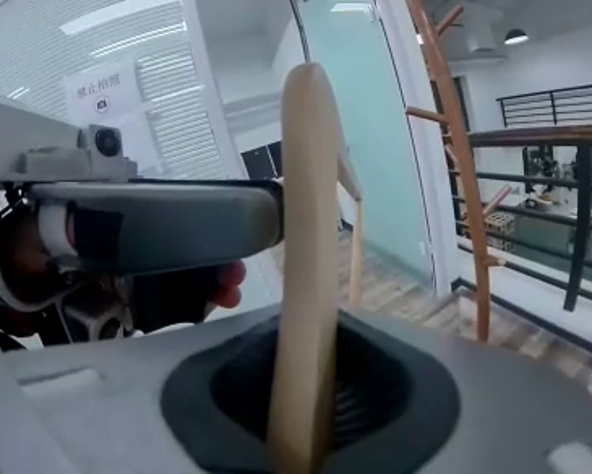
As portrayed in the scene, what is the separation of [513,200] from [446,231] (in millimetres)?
6753

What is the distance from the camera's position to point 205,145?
3.029 feet

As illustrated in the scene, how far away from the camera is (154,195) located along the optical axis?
0.082m

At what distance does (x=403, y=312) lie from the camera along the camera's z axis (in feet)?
5.099

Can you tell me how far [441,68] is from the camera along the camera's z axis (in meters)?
0.342

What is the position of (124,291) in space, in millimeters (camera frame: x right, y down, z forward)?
(-102, 36, 136)

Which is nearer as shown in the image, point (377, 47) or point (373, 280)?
point (377, 47)

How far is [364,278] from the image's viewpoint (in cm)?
203.7

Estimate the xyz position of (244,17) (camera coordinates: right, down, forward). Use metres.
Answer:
(-0.784, -2.871, 2.432)

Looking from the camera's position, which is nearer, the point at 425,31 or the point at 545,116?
the point at 425,31

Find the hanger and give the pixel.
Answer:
(307,239)

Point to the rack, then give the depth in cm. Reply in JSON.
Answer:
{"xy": [450, 99], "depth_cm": 36.5}

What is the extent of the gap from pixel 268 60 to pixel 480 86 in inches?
224.41

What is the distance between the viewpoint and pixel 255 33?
2.824m

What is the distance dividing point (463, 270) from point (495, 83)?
6971 mm

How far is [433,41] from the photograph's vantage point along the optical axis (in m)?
0.321

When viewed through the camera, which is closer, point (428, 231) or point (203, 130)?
point (203, 130)

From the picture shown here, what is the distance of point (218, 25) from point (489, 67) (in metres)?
6.929

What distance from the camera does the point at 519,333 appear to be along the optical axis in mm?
1009
